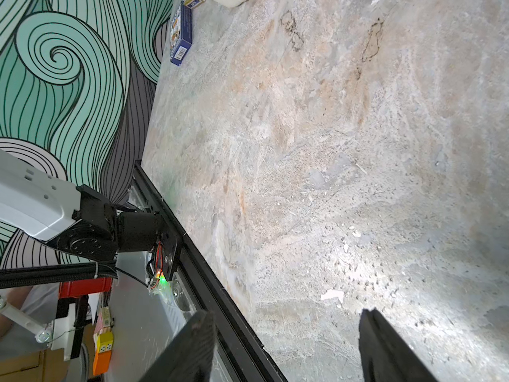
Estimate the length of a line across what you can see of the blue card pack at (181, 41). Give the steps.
Physical size ~ 11.0 cm
Opposite edges: (180, 64), (183, 1)
Size in the image = sqrt((183 - 180)**2 + (64 - 1)**2) = 63 px
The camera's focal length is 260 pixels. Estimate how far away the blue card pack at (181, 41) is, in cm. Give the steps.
Distance = focal length * physical size / size in the image = 260 * 11.0 / 63 = 45.4 cm
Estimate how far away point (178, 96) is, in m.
0.453
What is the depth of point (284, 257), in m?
0.223
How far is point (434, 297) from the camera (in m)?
0.138
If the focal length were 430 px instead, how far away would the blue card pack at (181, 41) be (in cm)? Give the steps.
Distance = focal length * physical size / size in the image = 430 * 11.0 / 63 = 75.1 cm
